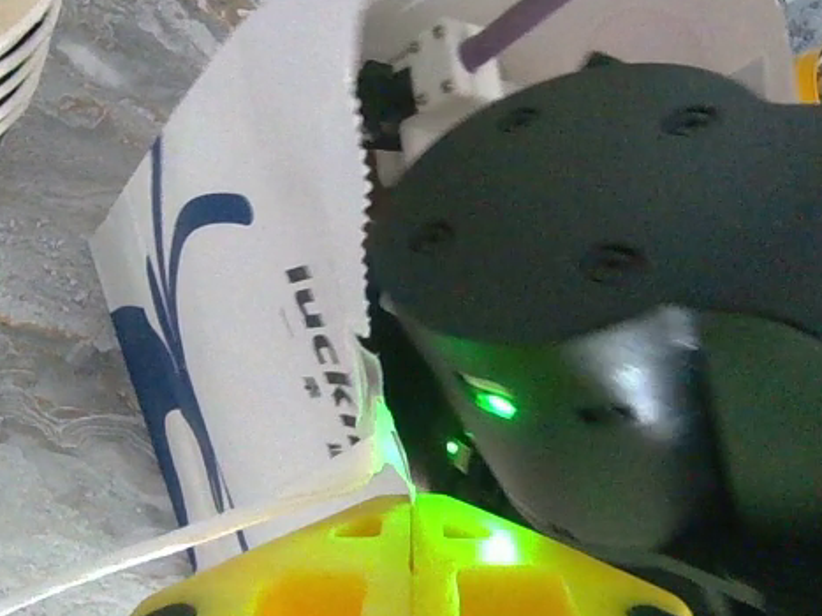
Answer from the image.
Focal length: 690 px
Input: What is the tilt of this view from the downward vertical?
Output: 33 degrees
